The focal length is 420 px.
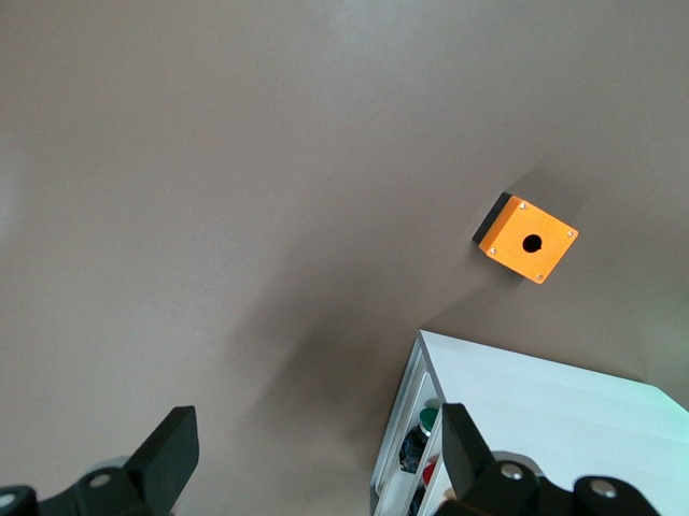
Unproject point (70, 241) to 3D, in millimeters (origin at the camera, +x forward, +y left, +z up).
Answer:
(538, 360, 24)

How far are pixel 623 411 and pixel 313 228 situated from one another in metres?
0.429

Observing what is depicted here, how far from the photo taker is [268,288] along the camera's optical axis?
0.553 metres

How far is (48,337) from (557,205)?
0.706 m

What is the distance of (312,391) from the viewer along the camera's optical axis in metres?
0.602

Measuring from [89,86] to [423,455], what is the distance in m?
0.559

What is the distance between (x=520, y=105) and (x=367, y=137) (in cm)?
17.7

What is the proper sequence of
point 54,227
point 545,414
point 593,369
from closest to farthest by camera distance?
point 545,414, point 54,227, point 593,369

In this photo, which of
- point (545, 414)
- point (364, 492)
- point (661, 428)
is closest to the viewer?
point (545, 414)

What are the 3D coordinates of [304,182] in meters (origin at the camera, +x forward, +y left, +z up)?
(0.507, 0.052, 0.094)

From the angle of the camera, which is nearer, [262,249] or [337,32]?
[337,32]

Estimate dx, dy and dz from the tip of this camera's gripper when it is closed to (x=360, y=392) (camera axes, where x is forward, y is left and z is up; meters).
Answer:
(0.437, -0.030, -0.133)

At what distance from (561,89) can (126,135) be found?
0.508 metres

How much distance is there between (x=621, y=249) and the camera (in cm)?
52.5

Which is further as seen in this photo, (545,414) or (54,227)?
(54,227)

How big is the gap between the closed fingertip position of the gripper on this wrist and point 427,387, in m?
0.349

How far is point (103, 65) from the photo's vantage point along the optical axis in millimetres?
469

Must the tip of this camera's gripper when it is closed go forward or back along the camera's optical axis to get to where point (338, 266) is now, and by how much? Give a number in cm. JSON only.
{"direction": "forward", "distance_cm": 37.6}

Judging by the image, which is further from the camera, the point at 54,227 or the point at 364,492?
the point at 364,492

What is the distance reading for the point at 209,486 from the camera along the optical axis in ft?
2.181

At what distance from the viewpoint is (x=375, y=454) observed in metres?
0.637

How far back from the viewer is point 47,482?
0.669 meters

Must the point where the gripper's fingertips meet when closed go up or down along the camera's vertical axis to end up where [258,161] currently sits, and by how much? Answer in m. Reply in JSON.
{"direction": "up", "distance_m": 0.178}

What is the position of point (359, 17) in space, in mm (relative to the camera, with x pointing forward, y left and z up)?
(448, -13, 263)

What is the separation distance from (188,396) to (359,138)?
440 mm

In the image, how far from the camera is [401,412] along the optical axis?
56.8cm

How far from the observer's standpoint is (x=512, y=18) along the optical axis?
445 millimetres
